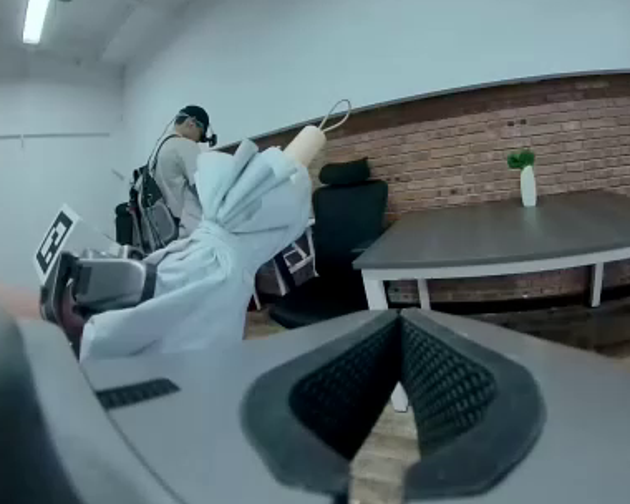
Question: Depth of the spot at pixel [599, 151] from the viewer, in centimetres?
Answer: Approximately 70.8 cm.

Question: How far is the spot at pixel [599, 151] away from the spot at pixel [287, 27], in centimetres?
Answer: Approximately 219.4 cm.

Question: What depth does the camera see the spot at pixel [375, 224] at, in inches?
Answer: Approximately 57.0 in.

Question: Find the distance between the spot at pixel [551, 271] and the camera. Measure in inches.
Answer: Approximately 43.7 in.

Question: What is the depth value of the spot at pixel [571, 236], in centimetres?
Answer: Approximately 51.7 cm.

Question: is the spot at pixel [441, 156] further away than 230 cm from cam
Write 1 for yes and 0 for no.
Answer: 0

